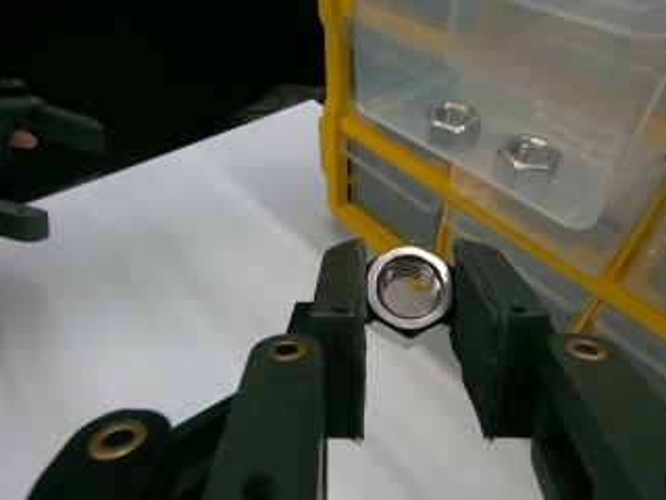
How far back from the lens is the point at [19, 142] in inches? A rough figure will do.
13

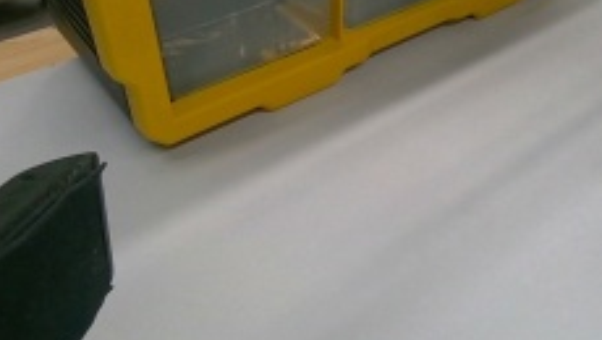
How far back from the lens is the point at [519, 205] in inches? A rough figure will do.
11

